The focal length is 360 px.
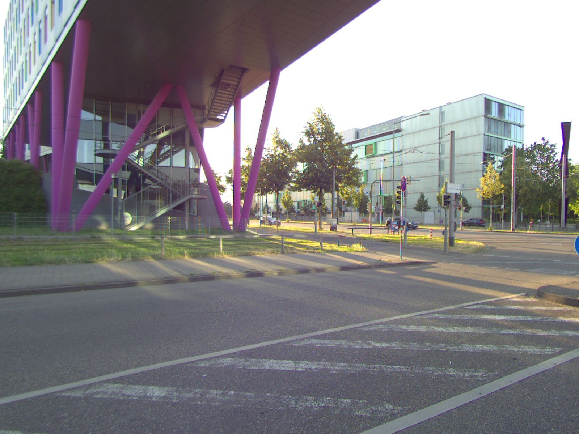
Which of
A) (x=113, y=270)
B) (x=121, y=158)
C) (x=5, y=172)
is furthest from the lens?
(x=5, y=172)

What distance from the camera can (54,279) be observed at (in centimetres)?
830

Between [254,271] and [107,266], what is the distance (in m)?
4.12

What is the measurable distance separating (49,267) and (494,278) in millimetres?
11794

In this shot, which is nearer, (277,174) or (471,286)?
(471,286)

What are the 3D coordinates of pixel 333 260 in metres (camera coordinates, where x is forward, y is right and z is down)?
(12.43, 1.55, 1.48)

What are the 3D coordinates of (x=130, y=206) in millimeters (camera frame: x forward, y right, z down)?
(34009, -14979, -965)

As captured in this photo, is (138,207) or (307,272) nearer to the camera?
(307,272)

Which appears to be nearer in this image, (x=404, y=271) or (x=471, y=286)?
(x=471, y=286)

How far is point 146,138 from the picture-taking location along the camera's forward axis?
29886mm

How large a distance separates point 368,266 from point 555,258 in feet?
27.8

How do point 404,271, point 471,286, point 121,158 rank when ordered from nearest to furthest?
point 471,286, point 404,271, point 121,158

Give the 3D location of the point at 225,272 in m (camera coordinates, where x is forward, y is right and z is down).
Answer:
(9.75, -1.75, 1.45)

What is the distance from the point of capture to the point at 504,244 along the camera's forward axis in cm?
2021

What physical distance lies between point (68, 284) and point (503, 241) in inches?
917

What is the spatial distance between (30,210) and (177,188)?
1122 centimetres

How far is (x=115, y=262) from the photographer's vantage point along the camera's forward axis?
35.3 ft

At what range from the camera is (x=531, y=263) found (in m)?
12.6

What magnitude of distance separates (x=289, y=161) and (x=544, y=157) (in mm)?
50715

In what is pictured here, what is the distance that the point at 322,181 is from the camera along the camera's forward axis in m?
37.7

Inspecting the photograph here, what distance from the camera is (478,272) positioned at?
10572 mm

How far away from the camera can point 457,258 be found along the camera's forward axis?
1464 cm

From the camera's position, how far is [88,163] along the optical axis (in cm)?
3377
